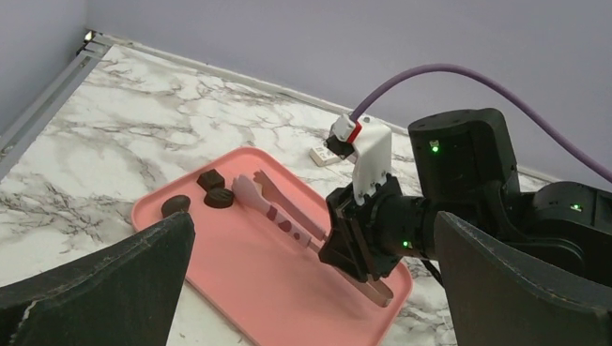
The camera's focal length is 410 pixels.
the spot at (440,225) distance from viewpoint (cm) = 14.0
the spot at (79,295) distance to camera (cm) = 8.4
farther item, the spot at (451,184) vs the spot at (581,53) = spot at (581,53)
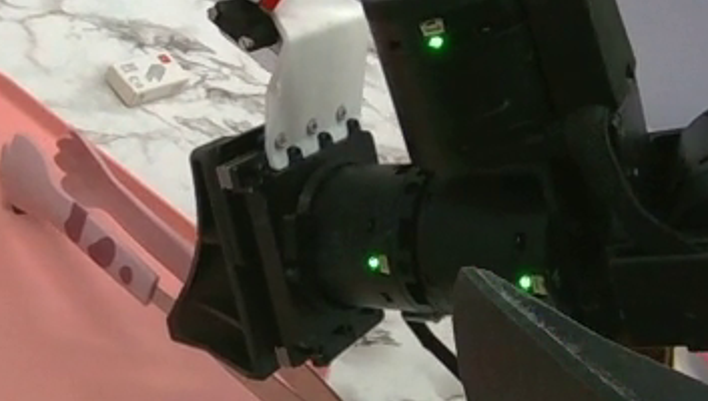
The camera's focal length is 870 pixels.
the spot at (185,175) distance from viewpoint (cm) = 58.7
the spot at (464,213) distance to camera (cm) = 29.7
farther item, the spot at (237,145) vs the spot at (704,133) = spot at (237,145)
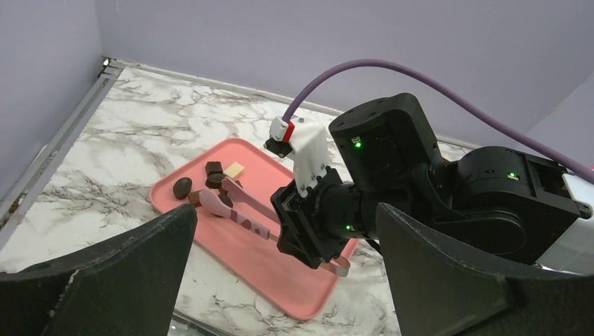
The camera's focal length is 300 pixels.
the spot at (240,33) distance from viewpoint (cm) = 66.1
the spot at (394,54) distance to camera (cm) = 72.2
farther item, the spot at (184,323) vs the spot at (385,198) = spot at (184,323)
